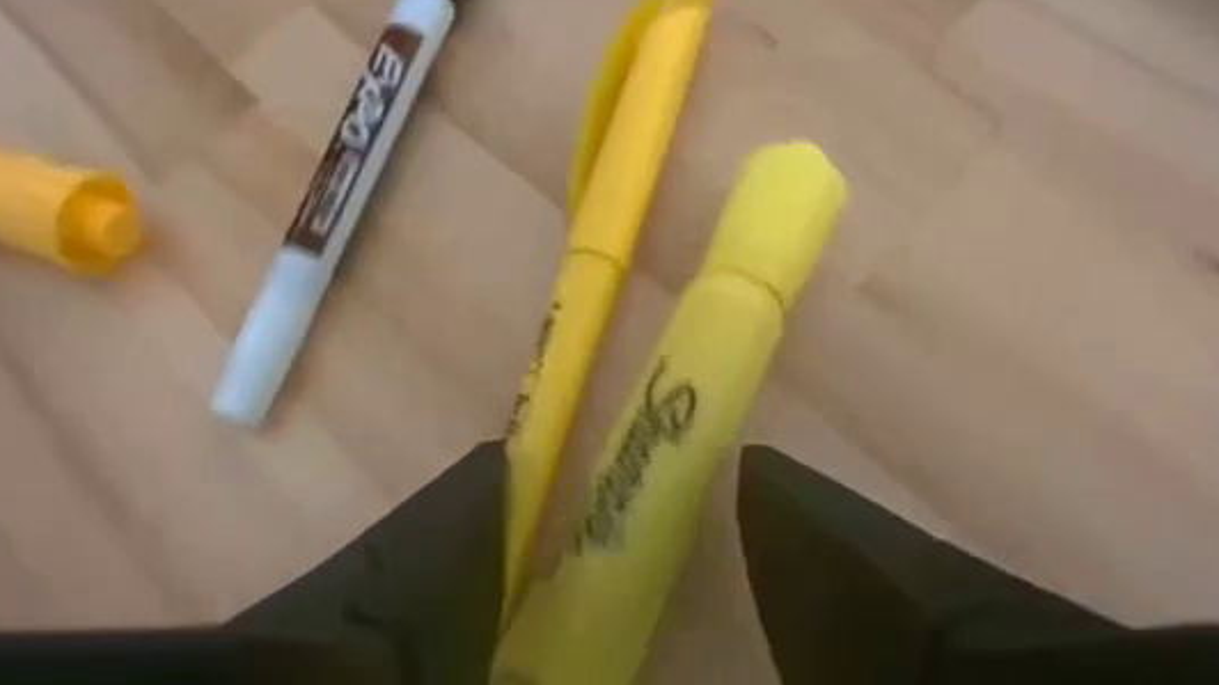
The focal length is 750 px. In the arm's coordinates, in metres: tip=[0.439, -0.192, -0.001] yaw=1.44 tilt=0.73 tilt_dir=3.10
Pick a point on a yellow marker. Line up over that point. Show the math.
Yellow marker: at (693, 395)
Spot straight below the gripper: (631, 476)
Gap right in the image ≈ 0.009 m
Gap up in the image ≈ 0.010 m
Image right, in the arm's axes = (cos(yaw), sin(yaw)) = (cos(1.44), sin(1.44)) = (0.130, 0.991)
Image up, in the arm's axes = (-sin(yaw), cos(yaw)) = (-0.991, 0.130)
Move = gap right · image right + gap up · image up = 0.009 · (0.130, 0.991) + 0.010 · (-0.991, 0.130) = (-0.009, 0.010) m
New position = tip + move = (0.439, -0.192) + (-0.009, 0.010) = (0.430, -0.182) m
Length of the move = √((-0.009)² + 0.010²) = 0.013 m
Already lined up (within 0.02 m)? 0.013 < 0.02, so yes
